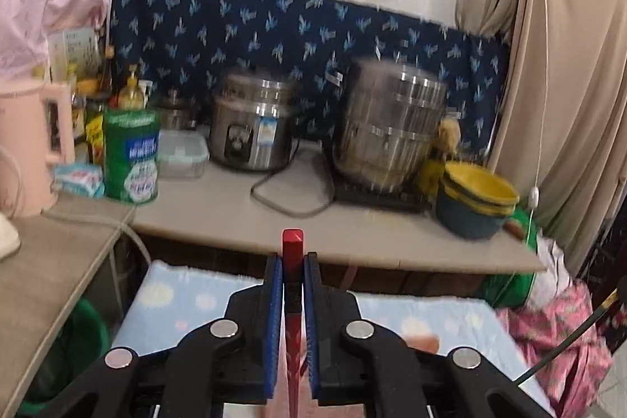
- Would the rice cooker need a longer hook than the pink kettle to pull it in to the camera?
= yes
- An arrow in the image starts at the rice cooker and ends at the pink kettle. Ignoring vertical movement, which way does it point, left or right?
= left
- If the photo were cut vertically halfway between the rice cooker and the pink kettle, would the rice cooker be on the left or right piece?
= right
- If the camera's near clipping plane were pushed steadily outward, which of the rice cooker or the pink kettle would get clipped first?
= the pink kettle
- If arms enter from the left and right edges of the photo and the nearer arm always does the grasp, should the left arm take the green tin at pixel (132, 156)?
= yes
